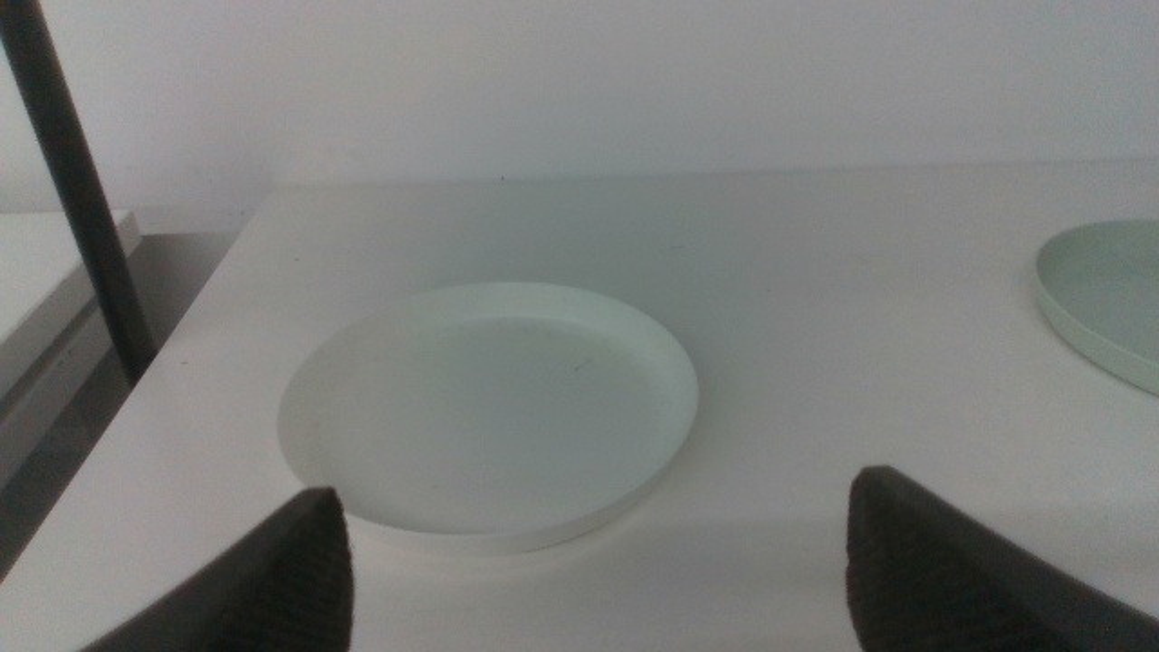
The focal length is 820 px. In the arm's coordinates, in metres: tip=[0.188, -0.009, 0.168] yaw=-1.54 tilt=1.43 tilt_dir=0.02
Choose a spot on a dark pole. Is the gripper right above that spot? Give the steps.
Dark pole: pixel (78, 182)
Where the gripper would land: below the image
Error right in the image: about -0.245 m
Error up in the image: about 0.303 m
Image right, in the arm's axes = (cos(yaw), sin(yaw)) = (cos(-1.54), sin(-1.54)) = (0.031, -1.000)
Image up, in the arm's axes = (-sin(yaw), cos(yaw)) = (1.000, 0.031)
Move = error right * image right + error up * image up = -0.245 * (0.031, -1.000) + 0.303 * (1.000, 0.031) = (0.295, 0.254) m
Target = tip + move = (0.188, -0.009) + (0.295, 0.254) = (0.483, 0.245) m
Length of the move = sqrt(0.295^2 + 0.254^2) = 0.389 m
Lined up (within 0.02 m)? 0.389 >= 0.02, so no
